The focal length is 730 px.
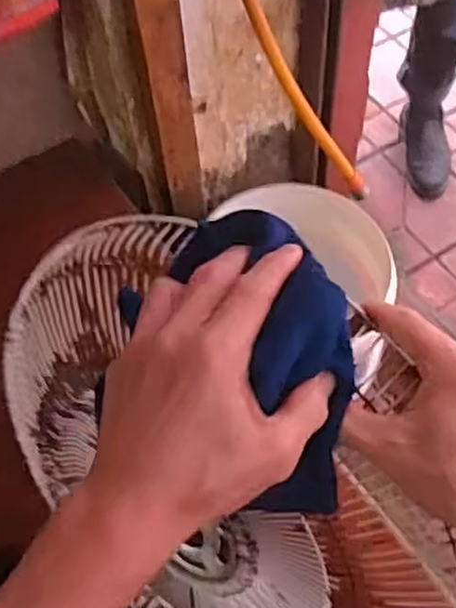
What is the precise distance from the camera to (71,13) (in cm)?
88.5

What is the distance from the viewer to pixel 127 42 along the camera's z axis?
85.2 centimetres

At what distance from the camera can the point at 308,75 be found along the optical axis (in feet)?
3.411

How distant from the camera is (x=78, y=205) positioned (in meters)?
1.069

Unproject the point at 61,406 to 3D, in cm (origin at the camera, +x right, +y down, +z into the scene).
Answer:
(-12.3, 7.5, 57.1)

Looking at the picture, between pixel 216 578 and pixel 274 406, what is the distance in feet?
0.748

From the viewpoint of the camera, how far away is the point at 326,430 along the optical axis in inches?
16.36

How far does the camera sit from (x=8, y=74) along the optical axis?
0.909 m

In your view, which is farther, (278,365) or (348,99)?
(348,99)

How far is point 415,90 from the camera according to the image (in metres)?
1.522

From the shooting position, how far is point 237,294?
38.9 centimetres

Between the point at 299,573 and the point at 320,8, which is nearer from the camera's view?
the point at 299,573

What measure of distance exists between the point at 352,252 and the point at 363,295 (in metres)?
0.069

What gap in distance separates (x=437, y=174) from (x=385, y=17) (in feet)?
1.573

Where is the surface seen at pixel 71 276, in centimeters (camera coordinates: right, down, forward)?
(-11.1, -2.0, 53.3)

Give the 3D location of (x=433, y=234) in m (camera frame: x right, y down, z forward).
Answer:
(0.432, -0.145, 1.513)

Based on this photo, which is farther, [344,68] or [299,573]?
[344,68]

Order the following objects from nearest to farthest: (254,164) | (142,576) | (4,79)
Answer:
(142,576) → (4,79) → (254,164)

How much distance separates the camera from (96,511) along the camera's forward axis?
0.358 meters

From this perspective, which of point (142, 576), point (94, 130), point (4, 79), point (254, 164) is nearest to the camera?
point (142, 576)

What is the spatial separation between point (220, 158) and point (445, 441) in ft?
2.625

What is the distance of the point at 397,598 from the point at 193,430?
203mm

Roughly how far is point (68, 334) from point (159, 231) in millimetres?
109
